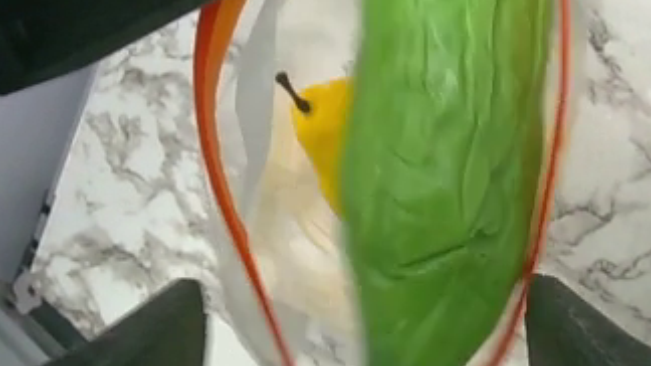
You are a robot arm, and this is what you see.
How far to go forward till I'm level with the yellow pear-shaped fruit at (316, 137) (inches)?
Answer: 6.4 inches
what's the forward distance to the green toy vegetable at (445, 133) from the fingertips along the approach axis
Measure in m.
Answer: 0.023 metres
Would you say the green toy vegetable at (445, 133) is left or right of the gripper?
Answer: Right
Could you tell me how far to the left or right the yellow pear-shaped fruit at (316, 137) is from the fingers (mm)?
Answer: 29 millimetres to the left
